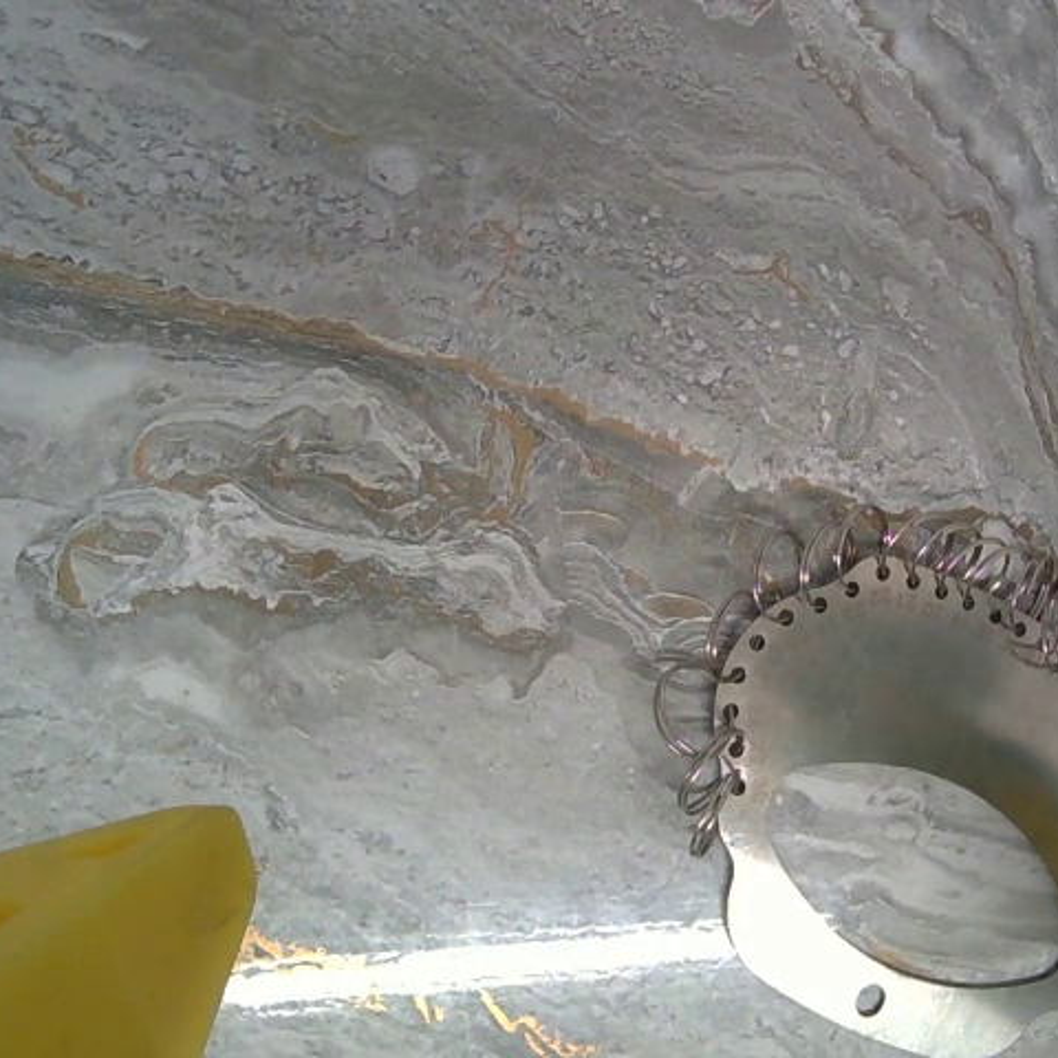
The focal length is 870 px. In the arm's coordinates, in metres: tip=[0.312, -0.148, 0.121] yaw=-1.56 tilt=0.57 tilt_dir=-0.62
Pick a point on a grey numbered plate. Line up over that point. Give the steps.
Grey numbered plate: at (900, 677)
Spot straight below the gripper: (501, 688)
Gap right in the image ≈ 0.106 m
Gap up in the image ≈ -0.004 m
Image right, in the arm's axes = (cos(yaw), sin(yaw)) = (cos(-1.56), sin(-1.56)) = (0.011, -1.000)
Image up, in the arm's axes = (-sin(yaw), cos(yaw)) = (1.000, 0.011)
Move = gap right × image right + gap up × image up = 0.106 × (0.011, -1.000) + (-0.004) × (1.000, 0.011) = (-0.003, -0.106) m
New position = tip + move = (0.312, -0.148) + (-0.003, -0.106) = (0.309, -0.254) m
Distance to move = √((-0.003)² + (-0.106)²) = 0.106 m
Already lined up (within 0.02 m)? 0.106 ≥ 0.02, so no
